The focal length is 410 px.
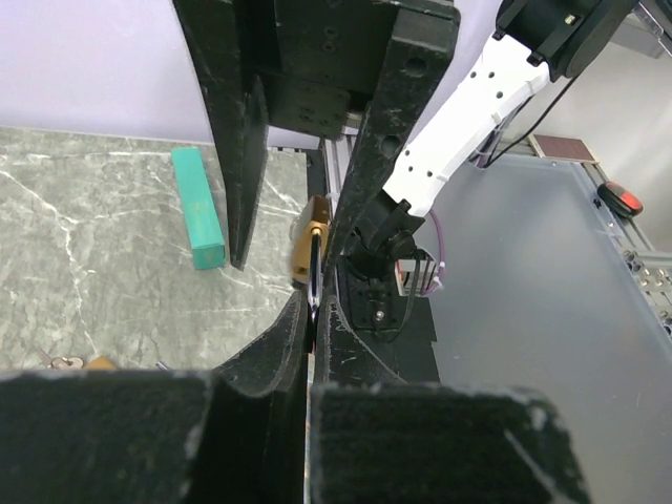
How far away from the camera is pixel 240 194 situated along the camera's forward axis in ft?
0.59

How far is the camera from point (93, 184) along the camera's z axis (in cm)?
59.4

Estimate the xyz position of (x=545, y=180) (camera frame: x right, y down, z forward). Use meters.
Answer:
(0.407, -0.144, 0.788)

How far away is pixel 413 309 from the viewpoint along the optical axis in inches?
21.93

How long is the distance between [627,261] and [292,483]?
79.6 centimetres

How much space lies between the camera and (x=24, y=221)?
1.762ft

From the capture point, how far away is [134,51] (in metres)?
0.60

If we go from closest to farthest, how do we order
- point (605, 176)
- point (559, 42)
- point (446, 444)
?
point (446, 444), point (559, 42), point (605, 176)

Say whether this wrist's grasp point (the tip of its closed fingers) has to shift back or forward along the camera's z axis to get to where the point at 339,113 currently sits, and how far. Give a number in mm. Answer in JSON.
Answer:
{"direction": "forward", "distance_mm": 41}

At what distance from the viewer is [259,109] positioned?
181 mm

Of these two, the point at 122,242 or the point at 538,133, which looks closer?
the point at 122,242

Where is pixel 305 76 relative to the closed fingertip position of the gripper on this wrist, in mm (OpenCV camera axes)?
(-6, -90, 18)

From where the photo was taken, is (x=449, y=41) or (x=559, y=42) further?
(x=559, y=42)

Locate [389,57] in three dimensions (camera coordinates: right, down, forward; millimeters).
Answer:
(17, -63, 131)

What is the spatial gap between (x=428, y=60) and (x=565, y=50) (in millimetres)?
338

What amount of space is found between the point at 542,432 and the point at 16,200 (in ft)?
2.28

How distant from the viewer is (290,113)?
198mm

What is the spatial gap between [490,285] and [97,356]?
20.60 inches

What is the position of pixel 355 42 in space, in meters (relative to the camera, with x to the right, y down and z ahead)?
(0.007, -0.075, 0.145)

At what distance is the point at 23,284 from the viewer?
48.7 centimetres

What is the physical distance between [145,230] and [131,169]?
125 mm

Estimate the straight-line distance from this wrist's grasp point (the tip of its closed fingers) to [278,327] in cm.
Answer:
4.3

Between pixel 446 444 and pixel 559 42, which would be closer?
pixel 446 444

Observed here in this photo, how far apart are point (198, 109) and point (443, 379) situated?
565 millimetres

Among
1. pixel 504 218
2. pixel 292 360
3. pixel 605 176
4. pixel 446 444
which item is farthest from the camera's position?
pixel 605 176

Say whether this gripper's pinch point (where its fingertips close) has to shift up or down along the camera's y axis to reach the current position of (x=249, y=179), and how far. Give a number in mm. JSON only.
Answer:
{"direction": "up", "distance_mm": 52}

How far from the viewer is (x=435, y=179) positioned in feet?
1.44
